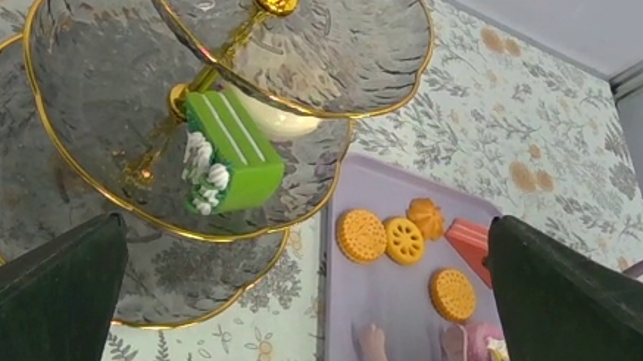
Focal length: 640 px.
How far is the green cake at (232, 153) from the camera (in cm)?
34.5
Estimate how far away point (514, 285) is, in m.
0.131
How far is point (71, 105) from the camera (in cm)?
33.8
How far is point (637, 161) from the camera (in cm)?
95.3
